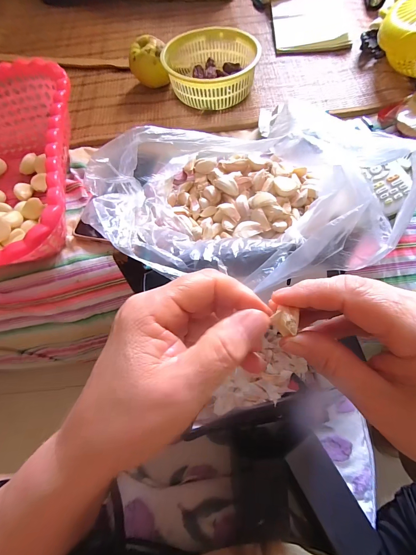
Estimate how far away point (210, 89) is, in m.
0.425
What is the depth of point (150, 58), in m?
0.418
